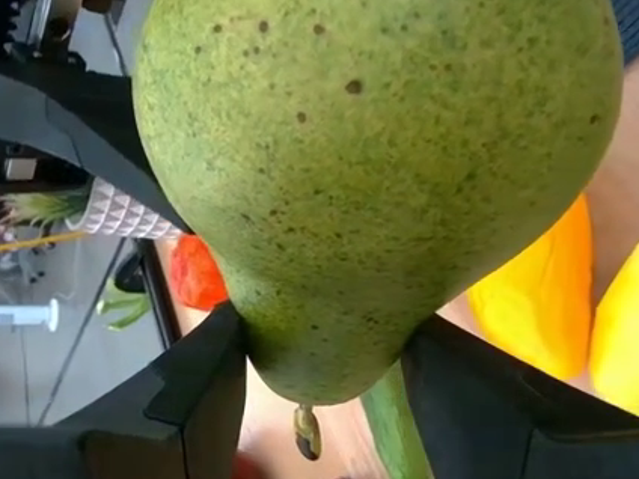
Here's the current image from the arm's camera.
Distance from camera: which is greater, the spot at (270, 416) or the spot at (300, 256)? Of the spot at (270, 416) and the spot at (300, 256), the one sitting further away is the spot at (270, 416).
Distance from camera: which is greater, the spot at (139, 187) or the spot at (273, 433)? Of the spot at (139, 187) and the spot at (273, 433), the one sitting further away is the spot at (273, 433).
Distance from camera: which is greater, the spot at (55, 408) or the spot at (547, 143)? Of the spot at (55, 408) and the spot at (547, 143), the one sitting further away is the spot at (55, 408).
Give the 3D distance separating the spot at (547, 143) and the spot at (300, 256). A string stretched from the spot at (547, 143) to the spot at (300, 256) would measure 35 millimetres.
